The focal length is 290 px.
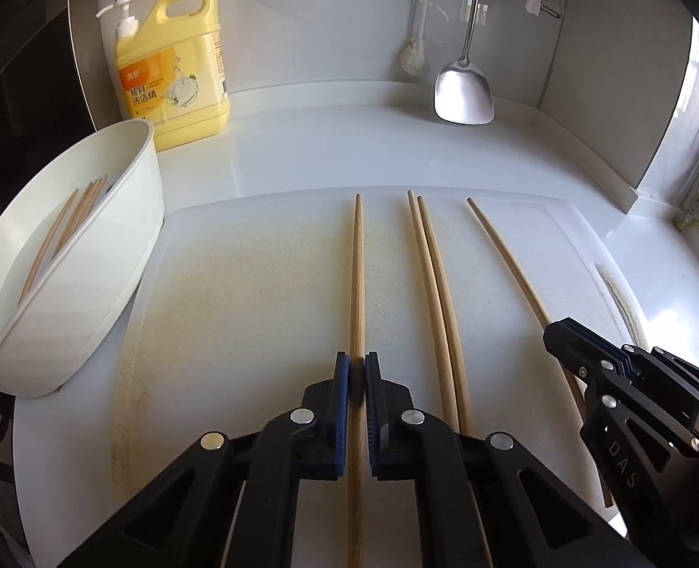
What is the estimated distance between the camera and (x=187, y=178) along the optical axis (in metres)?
0.24

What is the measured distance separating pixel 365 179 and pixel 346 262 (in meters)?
0.10

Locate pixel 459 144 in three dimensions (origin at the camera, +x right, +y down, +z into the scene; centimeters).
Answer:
(13.1, -16.8, 29.8)

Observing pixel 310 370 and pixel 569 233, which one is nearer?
pixel 310 370

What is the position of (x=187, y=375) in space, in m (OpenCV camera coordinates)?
(-0.083, 0.046, 0.124)

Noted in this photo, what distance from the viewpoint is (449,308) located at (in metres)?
0.15

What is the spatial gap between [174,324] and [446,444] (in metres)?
0.15

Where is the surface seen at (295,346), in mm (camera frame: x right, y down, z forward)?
(-26, 31, 136)

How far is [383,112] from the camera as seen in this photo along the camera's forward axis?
350mm

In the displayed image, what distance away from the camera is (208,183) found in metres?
0.24

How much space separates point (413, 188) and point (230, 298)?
15.9cm

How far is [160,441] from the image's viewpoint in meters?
0.10

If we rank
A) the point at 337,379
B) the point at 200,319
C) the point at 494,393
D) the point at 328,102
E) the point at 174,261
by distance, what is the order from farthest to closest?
the point at 328,102 > the point at 174,261 > the point at 200,319 > the point at 494,393 > the point at 337,379

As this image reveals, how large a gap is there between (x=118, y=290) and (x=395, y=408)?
0.564 ft

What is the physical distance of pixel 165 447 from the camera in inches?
3.97

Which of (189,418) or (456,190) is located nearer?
(189,418)

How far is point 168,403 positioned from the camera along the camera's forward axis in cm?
11.5

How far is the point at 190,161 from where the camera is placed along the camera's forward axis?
269 mm

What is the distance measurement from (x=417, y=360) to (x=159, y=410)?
13.4 centimetres

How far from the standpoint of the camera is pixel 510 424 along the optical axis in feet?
0.36

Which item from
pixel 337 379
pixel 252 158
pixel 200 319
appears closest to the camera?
pixel 337 379

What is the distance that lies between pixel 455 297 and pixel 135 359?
0.615 ft
